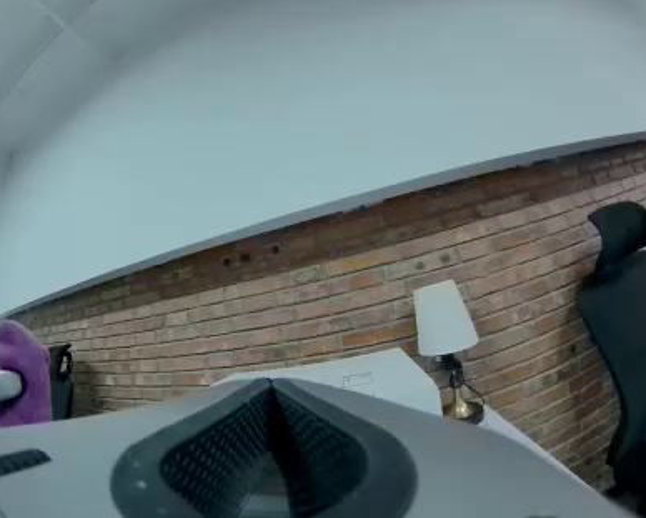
Prompt: Depth of the microwave at (373, 378) from the viewer?
Response: 37.6cm

Prompt: Guess how far the surface at (124, 80) is from the lens.
Response: 107.9cm

Prompt: The surface at (257, 114) — depth?
Response: 84.4cm

Prompt: How far away does the surface at (485, 224) sit from the point where this was shot?
Response: 80.2cm

Prompt: How far from the camera would you say the surface at (135, 109) is?
Response: 98.4cm

Prompt: What's the camera depth reading for the surface at (102, 139)?
Response: 98.6cm

Prompt: So how far away from us is the surface at (363, 265) in this picture?
Response: 82.7cm

